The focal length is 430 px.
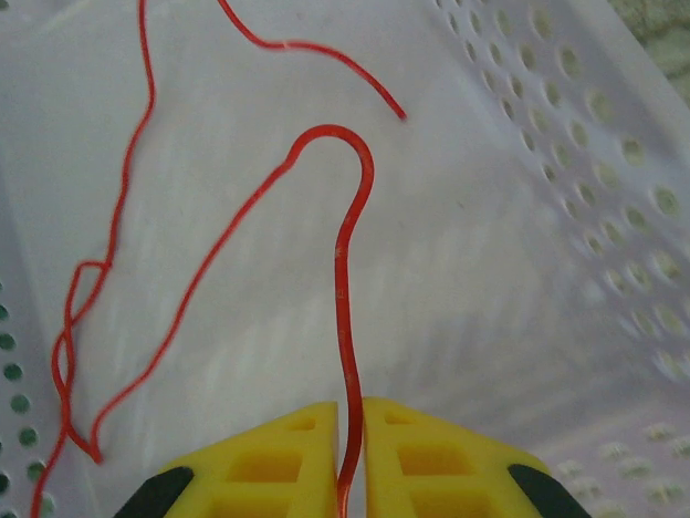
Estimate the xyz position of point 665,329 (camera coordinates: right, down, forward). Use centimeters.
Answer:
(9.4, 2.1, 12.6)

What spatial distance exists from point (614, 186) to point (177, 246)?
0.581ft

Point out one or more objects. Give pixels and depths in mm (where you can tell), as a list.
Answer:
- perforated lavender wall [563, 133]: 131 mm
- red cable [344, 268]

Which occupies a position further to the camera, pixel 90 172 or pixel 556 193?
pixel 90 172

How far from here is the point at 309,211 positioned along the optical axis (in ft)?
0.633

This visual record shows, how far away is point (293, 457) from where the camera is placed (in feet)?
0.230

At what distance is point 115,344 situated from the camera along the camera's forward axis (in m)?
0.203

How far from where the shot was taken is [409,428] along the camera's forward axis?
0.076m

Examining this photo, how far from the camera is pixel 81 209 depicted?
220mm

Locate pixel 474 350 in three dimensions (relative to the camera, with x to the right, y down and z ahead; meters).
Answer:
(0.051, 0.036, 0.168)

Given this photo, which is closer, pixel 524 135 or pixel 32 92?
pixel 524 135

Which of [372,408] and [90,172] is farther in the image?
[90,172]

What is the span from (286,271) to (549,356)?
0.111m

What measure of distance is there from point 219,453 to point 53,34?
27.7 centimetres

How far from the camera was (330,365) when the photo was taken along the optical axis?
0.180 m

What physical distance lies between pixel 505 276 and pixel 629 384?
0.188ft

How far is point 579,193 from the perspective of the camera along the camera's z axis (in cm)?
13.8

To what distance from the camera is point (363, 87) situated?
0.197 m
